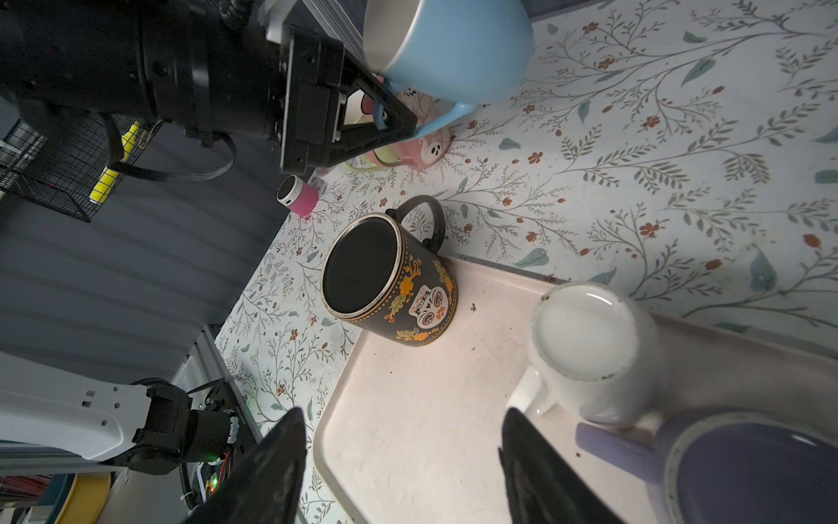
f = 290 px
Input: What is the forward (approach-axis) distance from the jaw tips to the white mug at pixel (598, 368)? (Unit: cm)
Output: approximately 4.6 cm
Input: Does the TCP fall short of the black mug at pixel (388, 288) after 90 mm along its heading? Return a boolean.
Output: true
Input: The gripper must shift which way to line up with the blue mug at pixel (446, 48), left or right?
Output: right
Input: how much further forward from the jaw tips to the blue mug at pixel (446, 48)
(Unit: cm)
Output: approximately 14.6 cm
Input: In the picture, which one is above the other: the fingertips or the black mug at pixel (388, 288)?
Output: the black mug at pixel (388, 288)
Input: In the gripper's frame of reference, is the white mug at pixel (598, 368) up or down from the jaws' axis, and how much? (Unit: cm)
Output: down 2.7 cm
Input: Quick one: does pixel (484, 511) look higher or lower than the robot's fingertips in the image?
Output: lower
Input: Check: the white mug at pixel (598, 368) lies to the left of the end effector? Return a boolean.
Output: false
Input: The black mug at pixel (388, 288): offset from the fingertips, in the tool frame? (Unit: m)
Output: left 0.010 m; down 0.045 m; forward 0.144 m
